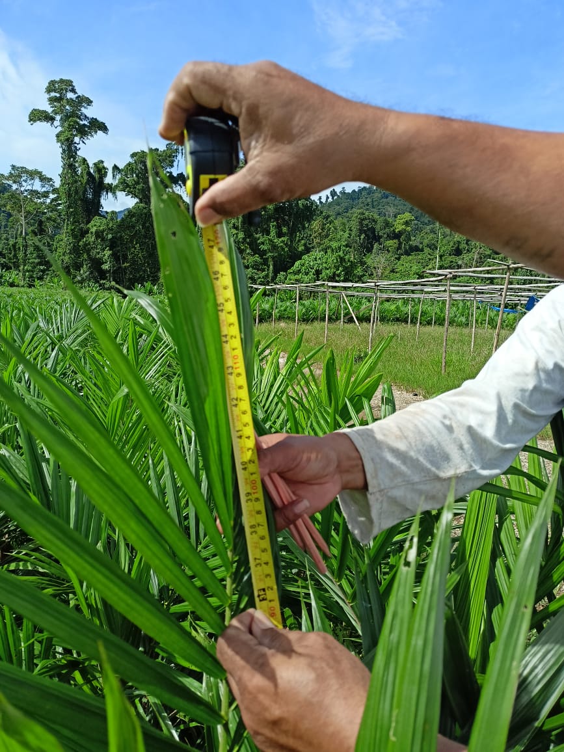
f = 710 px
From the image, the width of the yellow measuring tape located at (244, 423) is estimated at 1.6 cm.
